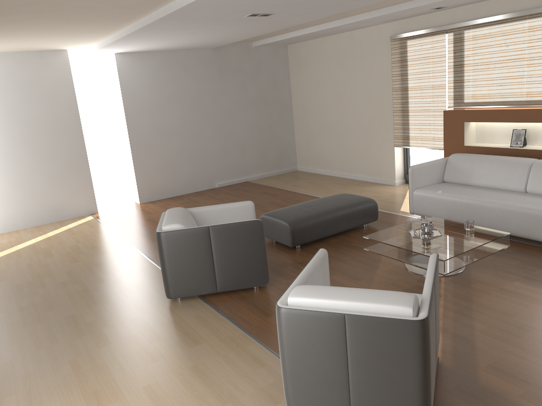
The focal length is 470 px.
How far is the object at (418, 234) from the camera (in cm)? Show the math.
Opposite edges: (410, 233), (441, 233)
Real size ≈ 29.3 cm
Size in pixels = 441 - 410 = 31 px
Depth = focal length · real size / size in pixels = 470 · 29.3 / 31 = 444.2 cm
